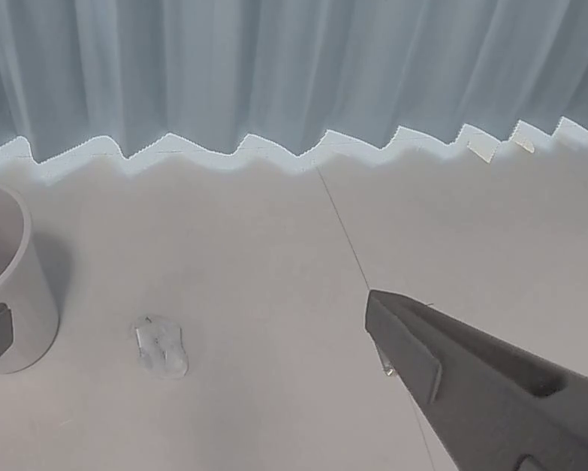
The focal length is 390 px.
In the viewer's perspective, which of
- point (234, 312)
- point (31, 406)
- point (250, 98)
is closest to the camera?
point (31, 406)

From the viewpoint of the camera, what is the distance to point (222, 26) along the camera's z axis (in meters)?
0.63

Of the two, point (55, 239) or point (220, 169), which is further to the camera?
point (220, 169)

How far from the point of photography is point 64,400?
51.6 centimetres

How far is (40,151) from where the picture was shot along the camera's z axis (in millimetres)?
728

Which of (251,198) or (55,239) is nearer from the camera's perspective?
(55,239)

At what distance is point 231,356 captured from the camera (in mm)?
619

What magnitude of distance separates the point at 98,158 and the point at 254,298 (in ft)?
1.67

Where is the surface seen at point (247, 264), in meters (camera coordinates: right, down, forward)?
(-0.084, 0.053, 0.731)

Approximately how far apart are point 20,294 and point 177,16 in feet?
1.88

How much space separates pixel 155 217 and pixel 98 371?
0.33 meters

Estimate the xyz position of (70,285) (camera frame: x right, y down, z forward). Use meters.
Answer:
(-0.388, 0.108, 0.630)

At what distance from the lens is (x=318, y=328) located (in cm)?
67.3

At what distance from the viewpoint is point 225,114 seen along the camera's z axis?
2.584 ft

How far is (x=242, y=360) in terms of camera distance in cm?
61.8

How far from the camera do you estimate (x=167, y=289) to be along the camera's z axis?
670 millimetres

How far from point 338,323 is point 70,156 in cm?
70.5

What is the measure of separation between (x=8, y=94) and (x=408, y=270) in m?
0.94

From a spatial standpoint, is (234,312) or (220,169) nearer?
(234,312)

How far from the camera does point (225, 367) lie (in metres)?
0.61

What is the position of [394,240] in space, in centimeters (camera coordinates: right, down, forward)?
(20.5, 1.3, 81.6)

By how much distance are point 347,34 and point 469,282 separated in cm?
55.0

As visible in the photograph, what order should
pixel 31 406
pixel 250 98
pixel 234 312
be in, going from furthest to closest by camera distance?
pixel 250 98 > pixel 234 312 > pixel 31 406
